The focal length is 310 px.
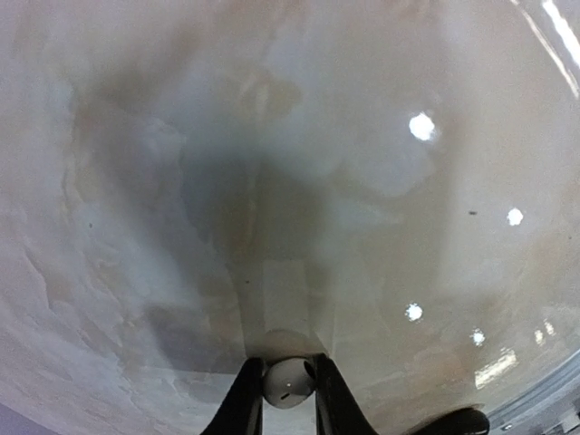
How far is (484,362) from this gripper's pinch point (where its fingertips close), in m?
0.087

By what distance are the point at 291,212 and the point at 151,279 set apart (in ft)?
0.132

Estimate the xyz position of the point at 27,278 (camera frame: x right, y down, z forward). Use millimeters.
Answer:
(-84, 21, 74)

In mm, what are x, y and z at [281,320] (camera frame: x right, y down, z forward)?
(-2, 29, 80)

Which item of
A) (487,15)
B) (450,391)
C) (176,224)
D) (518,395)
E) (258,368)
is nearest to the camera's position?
(487,15)

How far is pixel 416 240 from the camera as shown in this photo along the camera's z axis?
0.214 feet

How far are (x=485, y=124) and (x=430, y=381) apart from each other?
0.108 m

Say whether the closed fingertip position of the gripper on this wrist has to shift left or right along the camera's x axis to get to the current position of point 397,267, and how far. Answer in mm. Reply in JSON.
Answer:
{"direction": "right", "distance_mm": 26}

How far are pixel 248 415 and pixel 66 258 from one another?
6.3 centimetres

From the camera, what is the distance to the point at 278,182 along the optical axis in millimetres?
57

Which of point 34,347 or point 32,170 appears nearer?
point 32,170

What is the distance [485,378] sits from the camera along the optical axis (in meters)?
0.115

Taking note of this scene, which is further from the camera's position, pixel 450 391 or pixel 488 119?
pixel 450 391

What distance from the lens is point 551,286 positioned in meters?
0.079

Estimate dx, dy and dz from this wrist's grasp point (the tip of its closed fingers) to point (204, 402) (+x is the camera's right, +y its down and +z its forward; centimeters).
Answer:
(-3.7, 3.1, 2.2)

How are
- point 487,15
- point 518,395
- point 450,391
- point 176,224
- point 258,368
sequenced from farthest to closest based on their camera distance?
point 518,395 → point 450,391 → point 258,368 → point 176,224 → point 487,15

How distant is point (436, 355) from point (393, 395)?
0.034 metres

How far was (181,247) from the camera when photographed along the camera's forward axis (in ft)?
0.215

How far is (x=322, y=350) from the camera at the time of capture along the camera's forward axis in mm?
89

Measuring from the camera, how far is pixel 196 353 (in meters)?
0.091

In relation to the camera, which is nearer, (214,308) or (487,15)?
(487,15)

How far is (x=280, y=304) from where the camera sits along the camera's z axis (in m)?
0.076

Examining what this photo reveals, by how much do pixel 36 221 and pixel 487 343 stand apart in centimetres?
15.3

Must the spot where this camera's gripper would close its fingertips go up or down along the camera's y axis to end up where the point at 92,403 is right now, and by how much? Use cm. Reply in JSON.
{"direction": "down", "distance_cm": 5.9}

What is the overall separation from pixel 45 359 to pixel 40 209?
10.1 centimetres

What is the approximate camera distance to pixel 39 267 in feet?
0.231

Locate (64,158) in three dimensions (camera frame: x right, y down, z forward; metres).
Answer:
(-0.047, -0.012, 0.053)
